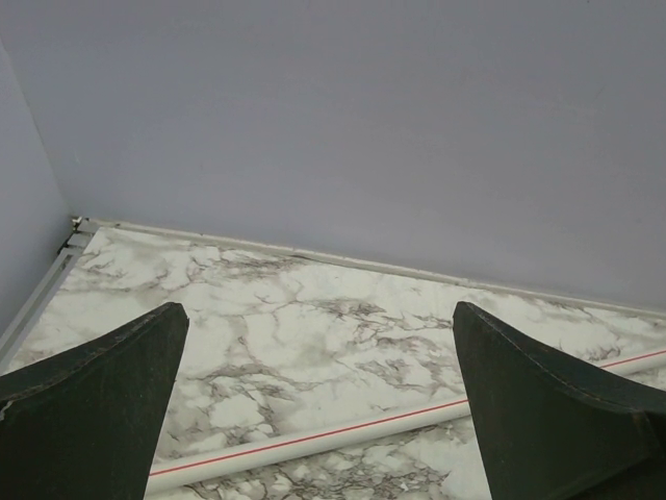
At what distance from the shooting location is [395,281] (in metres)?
0.633

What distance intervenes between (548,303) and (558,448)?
0.623 meters

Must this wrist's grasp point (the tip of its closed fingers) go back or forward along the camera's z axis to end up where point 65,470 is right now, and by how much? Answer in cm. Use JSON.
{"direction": "back", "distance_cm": 6.7}

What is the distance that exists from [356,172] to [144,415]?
0.504m

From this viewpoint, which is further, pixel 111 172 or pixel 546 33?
pixel 111 172

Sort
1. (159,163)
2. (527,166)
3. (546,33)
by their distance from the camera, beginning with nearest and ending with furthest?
(546,33)
(527,166)
(159,163)

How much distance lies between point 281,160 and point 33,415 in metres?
0.537

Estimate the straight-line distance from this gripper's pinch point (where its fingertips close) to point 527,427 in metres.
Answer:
0.074

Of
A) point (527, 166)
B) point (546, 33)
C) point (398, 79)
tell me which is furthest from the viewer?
point (527, 166)

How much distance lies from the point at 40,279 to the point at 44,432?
24.03 inches

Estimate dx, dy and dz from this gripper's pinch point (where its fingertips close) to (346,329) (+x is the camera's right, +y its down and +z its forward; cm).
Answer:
(2.1, 8.1, 42.2)

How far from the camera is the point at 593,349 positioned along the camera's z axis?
593mm

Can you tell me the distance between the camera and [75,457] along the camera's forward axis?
0.279ft

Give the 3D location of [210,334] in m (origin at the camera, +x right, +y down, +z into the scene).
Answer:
(-0.148, 0.103, 0.544)

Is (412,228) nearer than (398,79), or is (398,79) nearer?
(398,79)

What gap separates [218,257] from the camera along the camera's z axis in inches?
24.57

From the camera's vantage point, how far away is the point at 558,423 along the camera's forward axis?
0.080 metres

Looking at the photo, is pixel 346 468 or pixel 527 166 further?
pixel 527 166

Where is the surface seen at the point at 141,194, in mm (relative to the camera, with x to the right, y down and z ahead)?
(-281, -81, 662)

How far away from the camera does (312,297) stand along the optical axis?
0.598 meters

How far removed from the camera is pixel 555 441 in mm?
81

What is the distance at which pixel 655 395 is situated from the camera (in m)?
0.073

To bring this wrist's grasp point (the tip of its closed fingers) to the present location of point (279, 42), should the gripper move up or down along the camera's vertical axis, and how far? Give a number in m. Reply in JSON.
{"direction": "up", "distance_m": 0.238}

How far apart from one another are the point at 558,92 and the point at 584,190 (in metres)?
0.154

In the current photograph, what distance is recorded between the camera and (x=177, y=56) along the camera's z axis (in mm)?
497

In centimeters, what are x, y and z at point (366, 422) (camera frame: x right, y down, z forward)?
(3.7, 19.0, 49.4)

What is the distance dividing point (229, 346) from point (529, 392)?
18.97 inches
